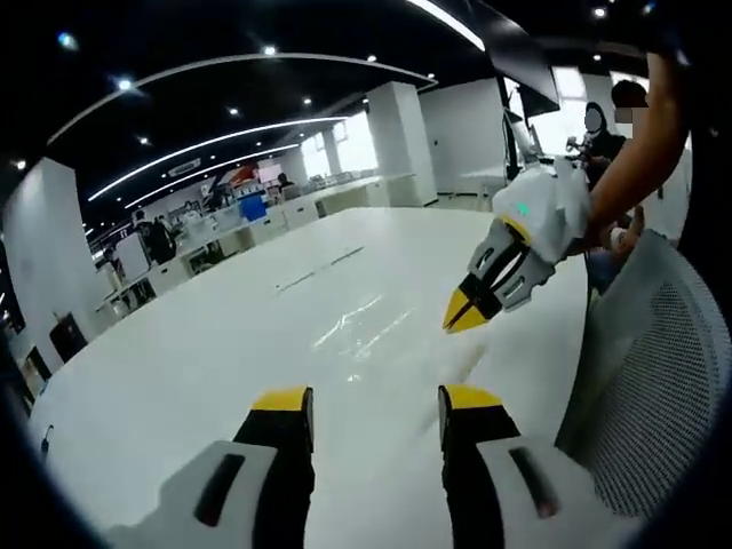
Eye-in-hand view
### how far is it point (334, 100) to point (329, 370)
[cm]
510.6 centimeters

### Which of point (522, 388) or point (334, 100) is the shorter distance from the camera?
point (522, 388)

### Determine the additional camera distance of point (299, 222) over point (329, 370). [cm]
195.2 centimeters

